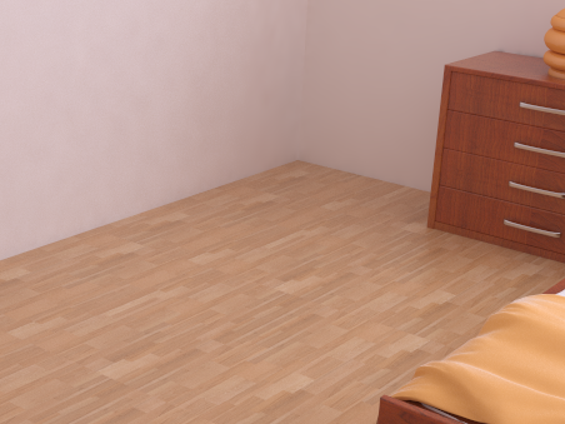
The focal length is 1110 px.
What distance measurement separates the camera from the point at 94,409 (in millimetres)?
2769

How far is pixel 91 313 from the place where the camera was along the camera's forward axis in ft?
10.9

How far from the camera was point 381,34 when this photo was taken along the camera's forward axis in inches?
184

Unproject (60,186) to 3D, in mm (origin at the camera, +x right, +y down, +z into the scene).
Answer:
(-779, -88, 3855)

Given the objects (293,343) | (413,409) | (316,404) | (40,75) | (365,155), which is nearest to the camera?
(413,409)

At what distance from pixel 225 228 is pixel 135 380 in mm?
1276

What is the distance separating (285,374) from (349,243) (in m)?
1.11

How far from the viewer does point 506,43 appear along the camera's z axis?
4354 mm

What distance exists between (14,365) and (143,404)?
0.41 meters

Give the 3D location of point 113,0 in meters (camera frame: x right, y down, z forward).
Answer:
(-0.59, -0.74, 3.87)

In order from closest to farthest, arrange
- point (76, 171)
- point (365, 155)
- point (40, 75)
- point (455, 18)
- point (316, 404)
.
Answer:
point (316, 404), point (40, 75), point (76, 171), point (455, 18), point (365, 155)

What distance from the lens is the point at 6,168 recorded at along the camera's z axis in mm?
3630

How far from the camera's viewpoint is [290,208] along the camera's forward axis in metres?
4.40

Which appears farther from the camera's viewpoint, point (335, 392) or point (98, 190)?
point (98, 190)

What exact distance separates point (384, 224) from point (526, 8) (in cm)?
97

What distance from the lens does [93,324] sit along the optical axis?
3.25 metres

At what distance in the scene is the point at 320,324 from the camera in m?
3.35

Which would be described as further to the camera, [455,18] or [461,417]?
[455,18]

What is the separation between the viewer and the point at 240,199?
4.47 meters

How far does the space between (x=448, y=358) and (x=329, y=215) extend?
189 centimetres

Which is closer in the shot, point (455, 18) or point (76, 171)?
point (76, 171)

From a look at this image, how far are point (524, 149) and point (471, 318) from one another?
0.79 meters

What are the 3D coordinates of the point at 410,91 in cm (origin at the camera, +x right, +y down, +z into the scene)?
(52, -49, 465)
